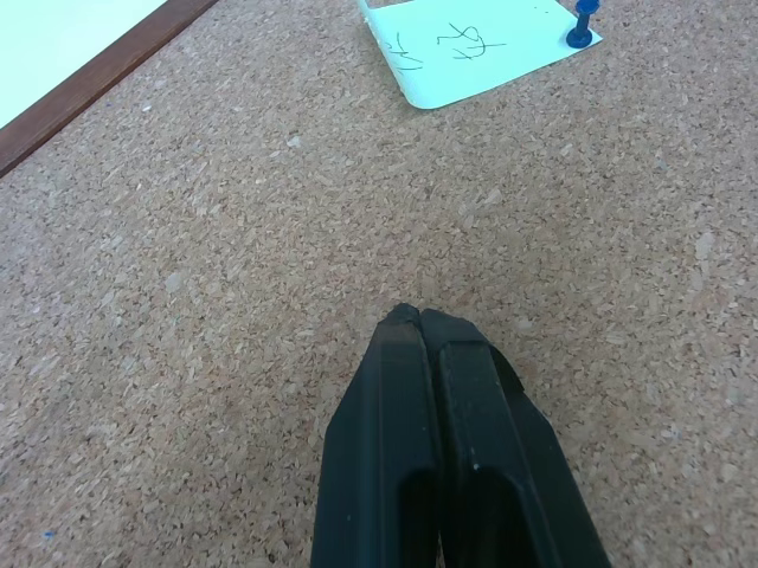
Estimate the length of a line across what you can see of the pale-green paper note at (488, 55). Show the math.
Actual span ≈ 6.0 cm
Edge pixels: (383, 55), (572, 55)
Span in the image = 572 - 383 = 189 px
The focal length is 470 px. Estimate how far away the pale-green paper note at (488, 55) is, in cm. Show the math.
Depth = focal length * actual span / span in the image = 470 * 6.0 / 189 = 14.9 cm
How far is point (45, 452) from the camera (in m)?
0.103
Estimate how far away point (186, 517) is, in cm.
9.3
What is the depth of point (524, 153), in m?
0.127
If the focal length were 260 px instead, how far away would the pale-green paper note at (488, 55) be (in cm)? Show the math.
Depth = focal length * actual span / span in the image = 260 * 6.0 / 189 = 8.3 cm
